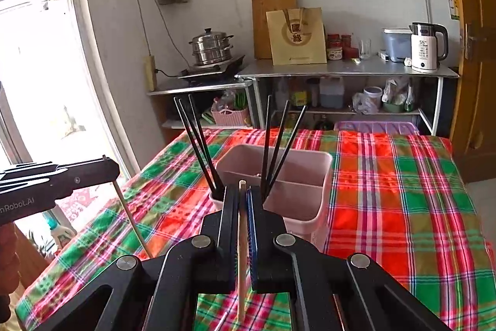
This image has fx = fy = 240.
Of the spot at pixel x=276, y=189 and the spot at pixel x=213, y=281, the spot at pixel x=276, y=189 is lower.
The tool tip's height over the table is 221 millimeters.
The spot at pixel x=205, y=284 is 242 millimeters above the table.
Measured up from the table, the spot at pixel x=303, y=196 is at 101 millimeters.
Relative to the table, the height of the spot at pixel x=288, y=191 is 104 millimeters.
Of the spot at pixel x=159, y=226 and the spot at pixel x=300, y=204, the spot at pixel x=300, y=204 is higher.
